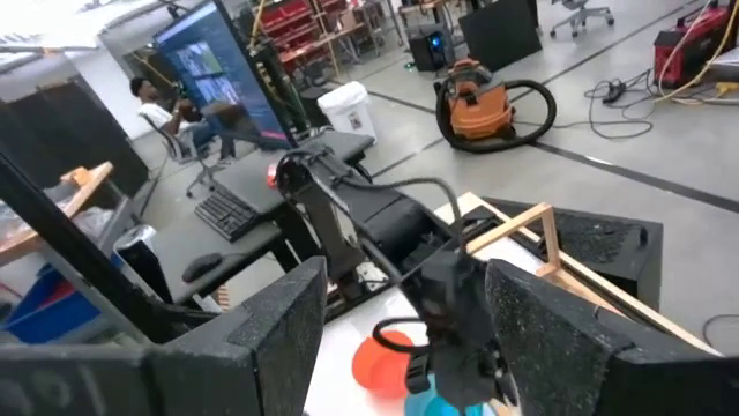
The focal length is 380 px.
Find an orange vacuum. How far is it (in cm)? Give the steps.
Position in the image: (476, 111)
Edges: (437, 94), (545, 132)
Span in the image = √((545 - 437)² + (132 - 94)²) = 114 px
Real span ≈ 103.4 cm
Distance = focal length × real span / span in the image = 380 × 103.4 / 114 = 344.7 cm
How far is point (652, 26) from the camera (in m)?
4.224
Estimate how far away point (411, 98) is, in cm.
516.4
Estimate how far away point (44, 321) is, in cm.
225.7
